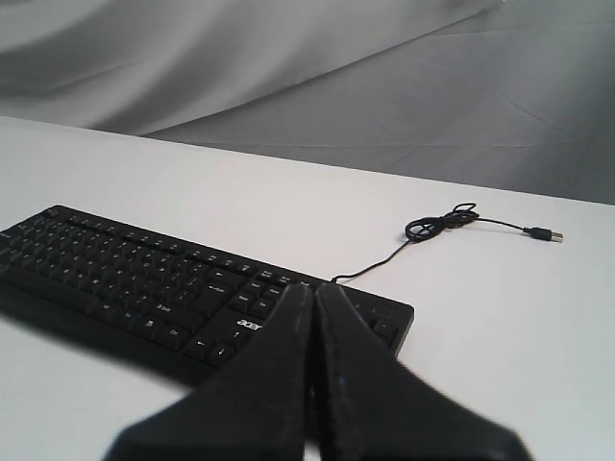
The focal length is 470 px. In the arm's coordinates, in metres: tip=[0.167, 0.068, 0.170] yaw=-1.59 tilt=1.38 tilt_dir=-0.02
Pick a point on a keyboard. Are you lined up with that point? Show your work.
Keyboard: at (145, 282)
Where the gripper would land if it went straight down: below the image
Offset right in the image: about -0.144 m
Offset up in the image: about 0.248 m
Image right, in the arm's axes = (cos(yaw), sin(yaw)) = (cos(-1.59), sin(-1.59)) = (-0.019, -1.000)
Image up, in the arm's axes = (-sin(yaw), cos(yaw)) = (1.000, -0.019)
Move = offset right * image right + offset up * image up = -0.144 * (-0.019, -1.000) + 0.248 * (1.000, -0.019) = (0.251, 0.139) m
New position = tip + move = (0.167, 0.068) + (0.251, 0.139) = (0.418, 0.207) m
Length of the move = sqrt(0.251^2 + 0.139^2) = 0.287 m
Lined up (within 0.02 m)? 0.287 >= 0.02, so no
